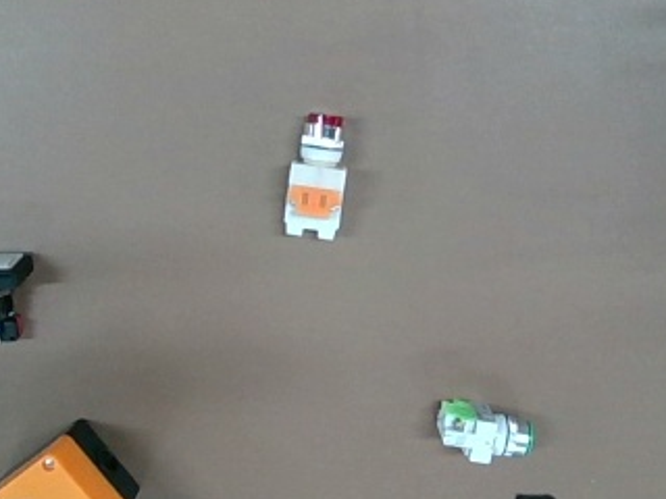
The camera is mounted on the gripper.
How far does the surface at [194, 42] lie from the point of view of this shot?

Approximately 539 mm

Along the viewing direction, how far away is the surface at [450, 235]?

Approximately 563 mm

Can you tell if the surface at [398, 493] is more than 1000 mm away from the camera? (Y/N)

N

Give me the direct distance from the surface at [450, 235] to the surface at [615, 159].

Approximately 124 mm

